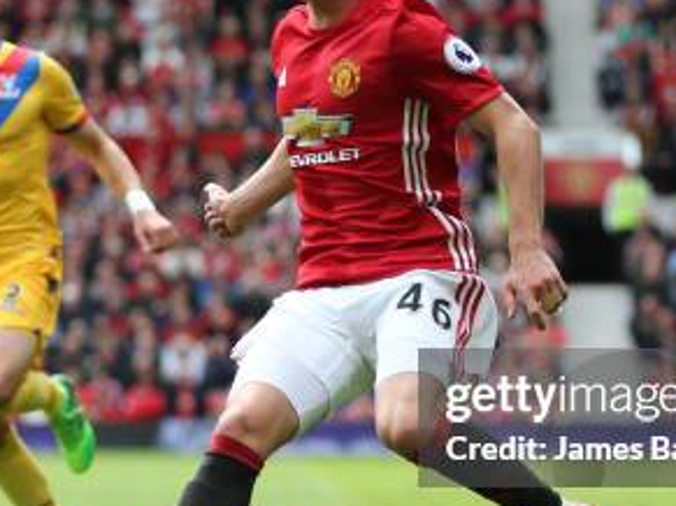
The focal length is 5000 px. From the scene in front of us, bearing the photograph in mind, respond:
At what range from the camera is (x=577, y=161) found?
63.5 metres

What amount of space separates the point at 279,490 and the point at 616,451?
17649mm

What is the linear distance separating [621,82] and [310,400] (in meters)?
50.6

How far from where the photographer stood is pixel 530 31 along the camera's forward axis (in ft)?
214

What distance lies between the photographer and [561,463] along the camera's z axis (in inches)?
954

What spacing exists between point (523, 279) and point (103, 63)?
49.7m

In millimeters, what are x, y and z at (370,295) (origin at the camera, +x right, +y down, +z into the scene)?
(97, 129, 14970)

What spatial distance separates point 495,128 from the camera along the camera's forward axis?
14.8m

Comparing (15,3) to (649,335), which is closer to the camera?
(649,335)

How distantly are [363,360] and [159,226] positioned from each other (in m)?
3.46

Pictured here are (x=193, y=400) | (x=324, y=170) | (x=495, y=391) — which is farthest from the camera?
(x=193, y=400)

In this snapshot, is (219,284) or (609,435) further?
(219,284)

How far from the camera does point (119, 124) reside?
204ft

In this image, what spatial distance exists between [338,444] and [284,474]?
1095cm

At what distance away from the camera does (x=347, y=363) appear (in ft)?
49.1

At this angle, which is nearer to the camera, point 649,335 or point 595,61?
point 649,335

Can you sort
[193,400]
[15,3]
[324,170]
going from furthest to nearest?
[15,3], [193,400], [324,170]

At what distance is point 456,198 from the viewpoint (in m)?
15.5

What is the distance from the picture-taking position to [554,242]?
2411 inches

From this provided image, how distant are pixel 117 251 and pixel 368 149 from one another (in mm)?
42692

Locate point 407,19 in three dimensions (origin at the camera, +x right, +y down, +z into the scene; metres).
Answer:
(0.21, -0.70, 15.07)

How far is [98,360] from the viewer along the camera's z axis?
5510cm

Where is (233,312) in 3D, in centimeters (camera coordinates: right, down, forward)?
(-119, 67, 5674)
